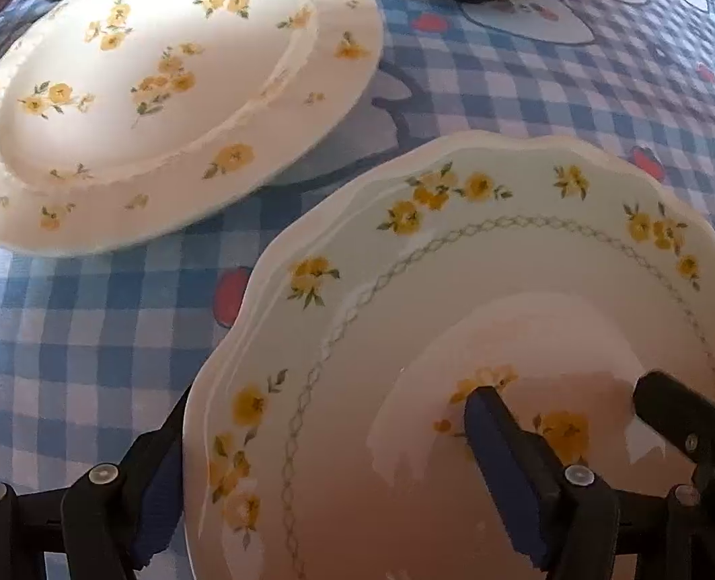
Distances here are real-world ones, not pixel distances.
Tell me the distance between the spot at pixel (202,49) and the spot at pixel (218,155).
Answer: 9.8 cm
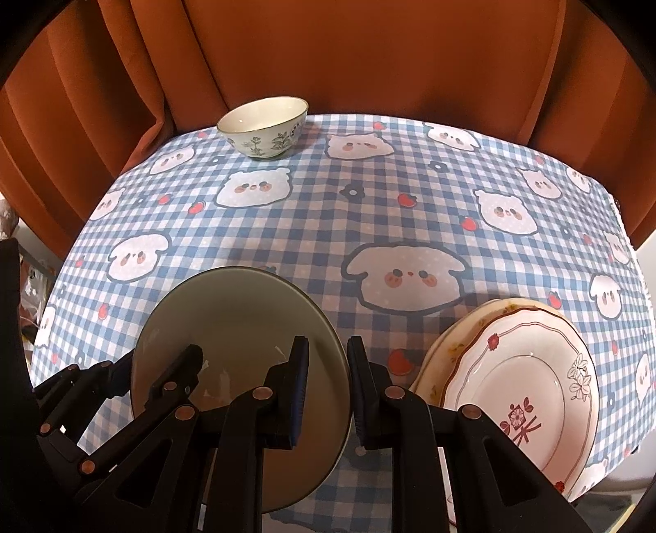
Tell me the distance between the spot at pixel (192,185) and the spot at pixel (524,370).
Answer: 44.8 cm
